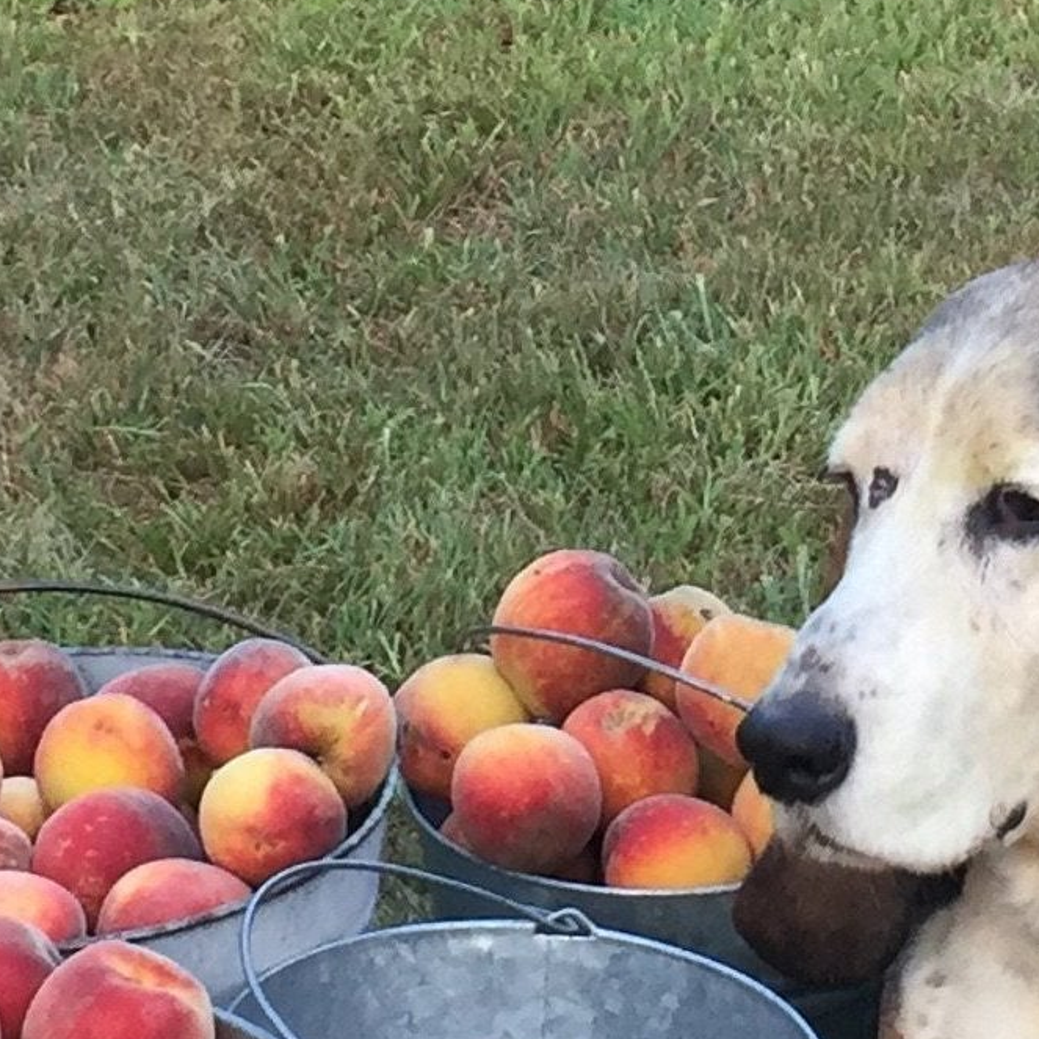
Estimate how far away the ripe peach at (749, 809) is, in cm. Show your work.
Opposite edges: (745, 770), (755, 858)
Physical span ≈ 8.7 cm
Apparent span = √((755 − 745)² + (858 − 770)²) = 89 px
Focal length ≈ 2860 px
Depth = focal length × physical span / apparent span = 2860 × 8.7 / 89 = 279.6 cm
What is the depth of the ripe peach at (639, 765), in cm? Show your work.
Opposite edges: (611, 690), (657, 795)
Physical span ≈ 11.4 cm
Apparent span = √((657 − 611)² + (795 − 690)²) = 115 px
Depth = focal length × physical span / apparent span = 2860 × 11.4 / 115 = 283.5 cm
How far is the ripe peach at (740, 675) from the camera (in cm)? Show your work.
Opposite edges: (762, 620), (704, 751)
Physical span ≈ 14.4 cm
Apparent span = √((762 − 704)² + (751 − 620)²) = 143 px
Depth = focal length × physical span / apparent span = 2860 × 14.4 / 143 = 288.0 cm
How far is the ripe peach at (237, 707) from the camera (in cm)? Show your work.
Opposite edges: (294, 646), (205, 763)
Physical span ≈ 14.5 cm
Apparent span = √((294 − 205)² + (763 − 646)²) = 147 px
Depth = focal length × physical span / apparent span = 2860 × 14.5 / 147 = 282.1 cm
